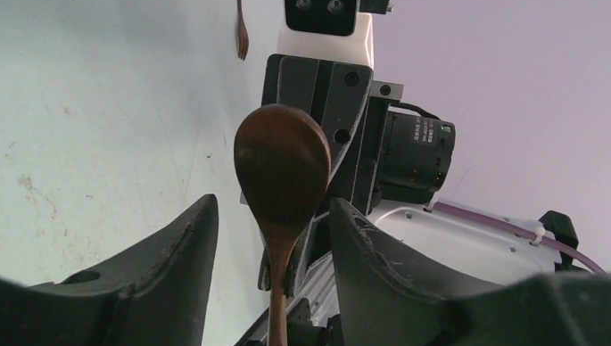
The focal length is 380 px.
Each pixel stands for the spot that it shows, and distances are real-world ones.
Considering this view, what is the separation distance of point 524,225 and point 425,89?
1.502 feet

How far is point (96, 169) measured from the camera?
33.7cm

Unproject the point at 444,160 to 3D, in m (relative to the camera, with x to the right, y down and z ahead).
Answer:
(0.101, -0.009, 0.289)

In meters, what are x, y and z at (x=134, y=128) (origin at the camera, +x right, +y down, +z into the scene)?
(-0.178, -0.046, 0.383)

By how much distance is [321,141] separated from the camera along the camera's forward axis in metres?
0.118

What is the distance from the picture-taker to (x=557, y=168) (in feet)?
2.364

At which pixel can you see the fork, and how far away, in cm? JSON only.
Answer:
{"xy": [241, 11], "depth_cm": 61.0}

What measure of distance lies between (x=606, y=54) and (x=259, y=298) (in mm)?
692

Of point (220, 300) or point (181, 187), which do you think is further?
point (220, 300)

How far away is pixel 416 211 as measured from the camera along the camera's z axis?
0.348m

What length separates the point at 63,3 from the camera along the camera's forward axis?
1.050ft

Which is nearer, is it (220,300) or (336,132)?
(336,132)

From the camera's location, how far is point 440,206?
14.15 inches

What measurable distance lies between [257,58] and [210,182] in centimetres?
26.5

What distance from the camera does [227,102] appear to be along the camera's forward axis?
553mm

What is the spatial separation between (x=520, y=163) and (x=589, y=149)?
106 mm

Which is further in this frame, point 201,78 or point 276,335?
point 201,78

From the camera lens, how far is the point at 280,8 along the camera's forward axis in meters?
0.767
